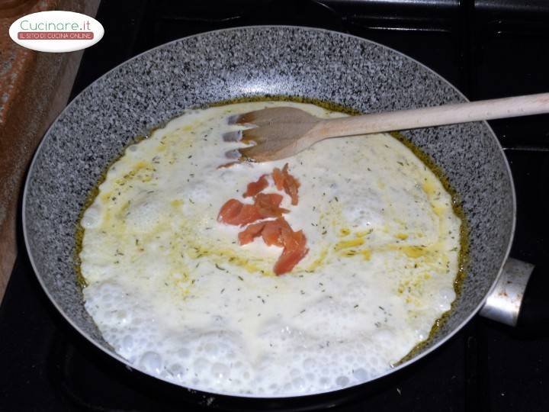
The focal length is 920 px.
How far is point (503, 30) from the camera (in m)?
0.662
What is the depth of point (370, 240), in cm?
54.8
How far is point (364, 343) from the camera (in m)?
0.501
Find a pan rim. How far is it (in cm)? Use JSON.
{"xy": [231, 394], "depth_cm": 45.2}
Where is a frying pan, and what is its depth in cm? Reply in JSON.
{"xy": [267, 75], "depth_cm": 63.8}
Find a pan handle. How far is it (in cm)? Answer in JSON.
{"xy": [520, 297], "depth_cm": 48.5}
